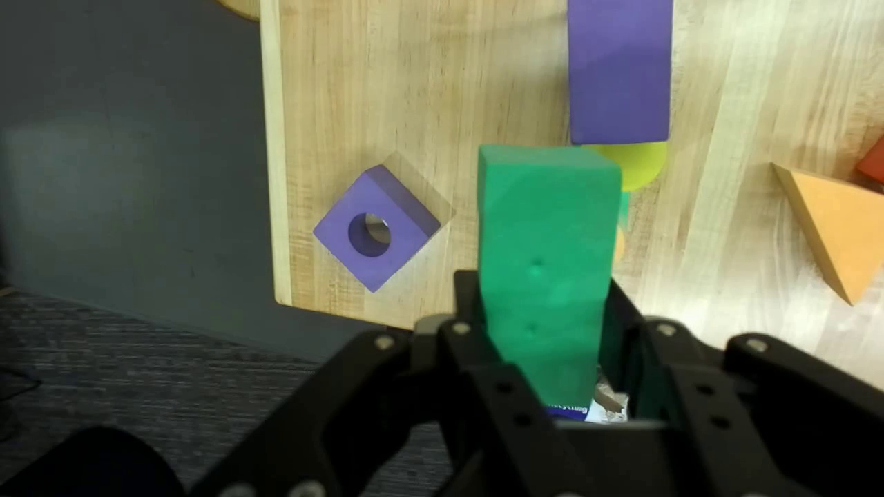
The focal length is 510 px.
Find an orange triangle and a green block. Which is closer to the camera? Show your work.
Orange triangle: at (839, 209), depth ≈ 31.9 cm
Green block: at (548, 187), depth ≈ 14.0 cm
Compare the depths: 14.0 < 31.9
Closer: green block
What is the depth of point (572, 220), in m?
0.14
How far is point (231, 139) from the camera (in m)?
1.63
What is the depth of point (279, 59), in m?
0.43
